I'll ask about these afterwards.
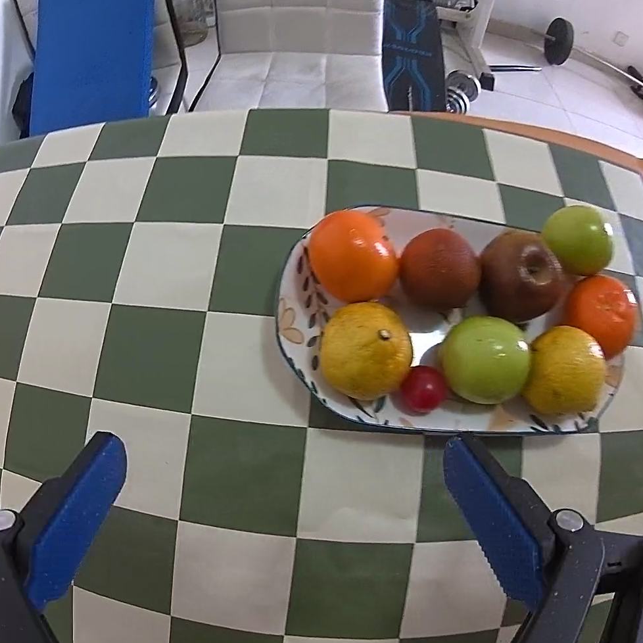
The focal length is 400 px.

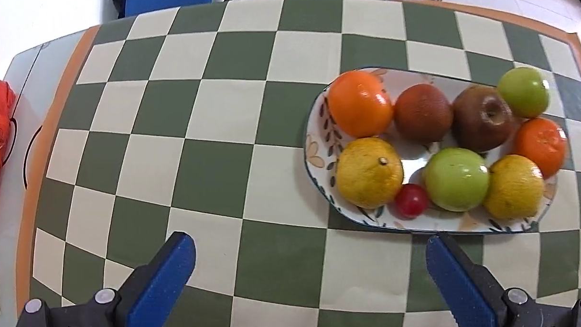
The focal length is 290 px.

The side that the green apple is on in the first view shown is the right.
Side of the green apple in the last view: right.
